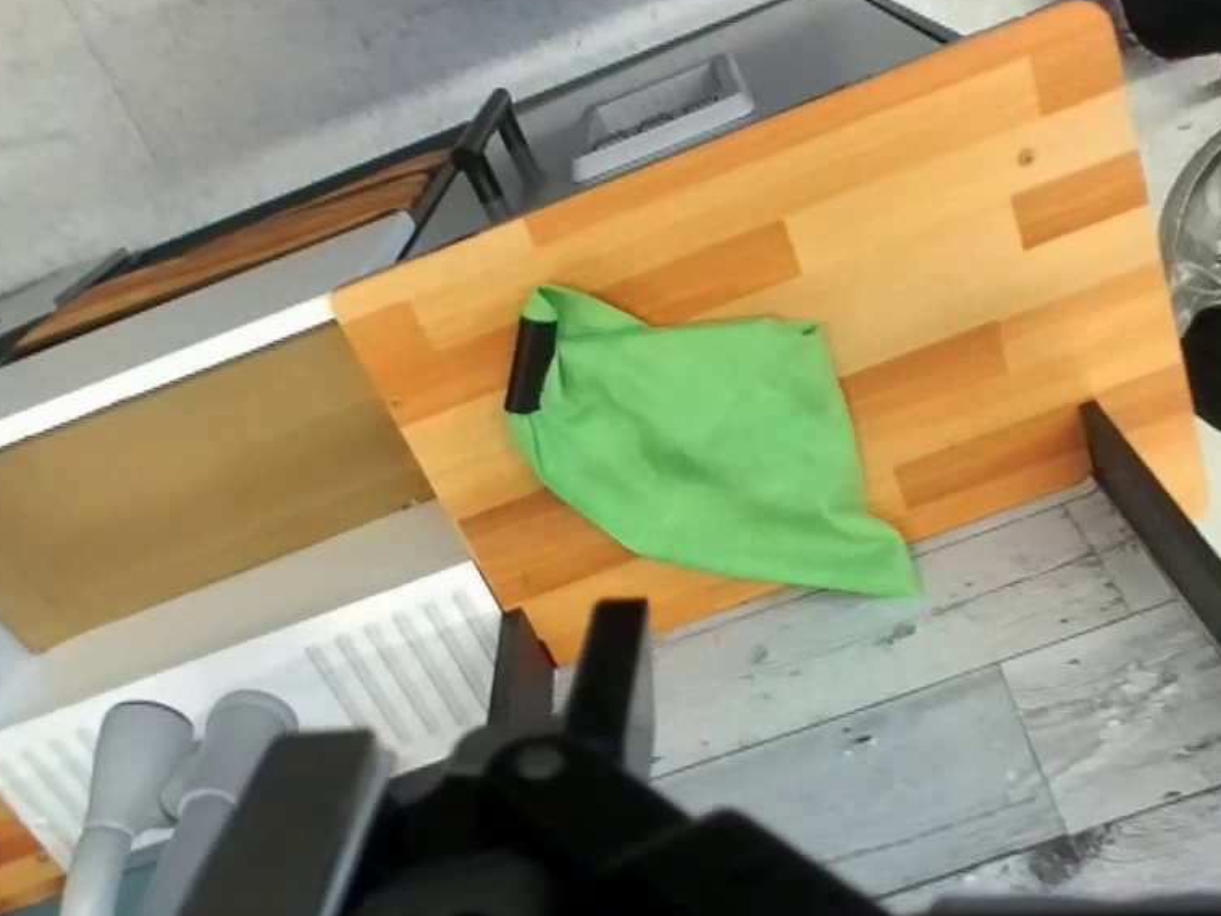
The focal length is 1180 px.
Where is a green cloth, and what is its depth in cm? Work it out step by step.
Position in the image: (687, 435)
Edge pixels: (702, 569), (739, 320)
Span in the image = √((739 - 702)² + (569 - 320)²) = 252 px
Actual span ≈ 12.5 cm
Distance = focal length · actual span / span in the image = 1180 · 12.5 / 252 = 58.5 cm
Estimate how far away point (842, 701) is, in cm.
56.0
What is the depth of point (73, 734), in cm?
72.4
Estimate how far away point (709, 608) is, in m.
0.661
